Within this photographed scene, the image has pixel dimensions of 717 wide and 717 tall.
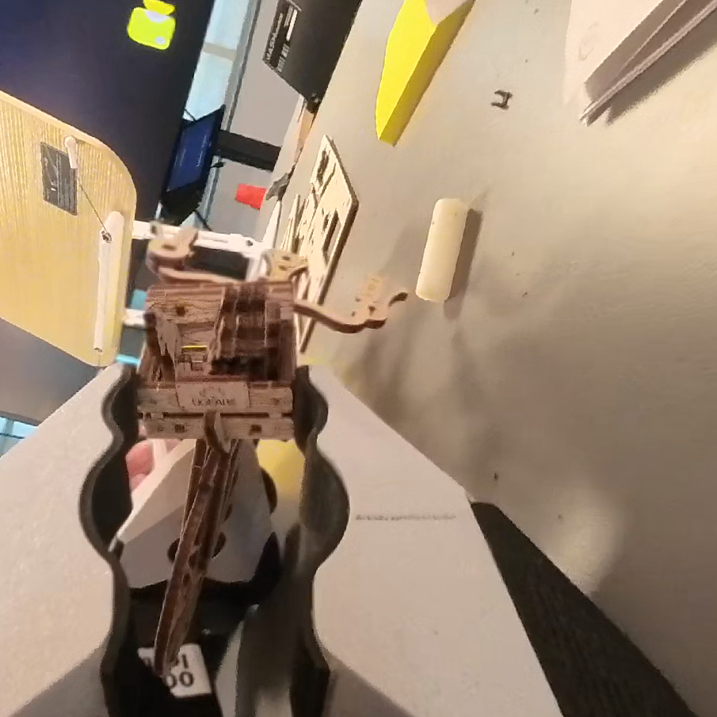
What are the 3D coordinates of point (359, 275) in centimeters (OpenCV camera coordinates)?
(-0.4, -3.5, 29.9)

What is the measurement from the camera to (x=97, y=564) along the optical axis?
0.246 feet

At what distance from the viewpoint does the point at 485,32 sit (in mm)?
231

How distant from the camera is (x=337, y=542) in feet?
0.311

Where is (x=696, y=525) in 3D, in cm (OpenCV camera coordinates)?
(4.2, 2.3, 9.4)

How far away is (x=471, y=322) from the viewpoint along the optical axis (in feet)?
0.578

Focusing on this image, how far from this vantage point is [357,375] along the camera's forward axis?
259mm

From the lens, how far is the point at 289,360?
14.5 centimetres

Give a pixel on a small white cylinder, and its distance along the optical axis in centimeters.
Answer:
(441, 248), 19.4 centimeters

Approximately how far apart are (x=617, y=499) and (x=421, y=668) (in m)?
0.051

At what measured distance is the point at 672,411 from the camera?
4.11 inches

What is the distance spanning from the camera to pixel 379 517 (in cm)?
9.2

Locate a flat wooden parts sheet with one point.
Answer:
[329,203]

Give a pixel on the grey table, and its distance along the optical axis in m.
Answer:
[692,409], 0.101 m
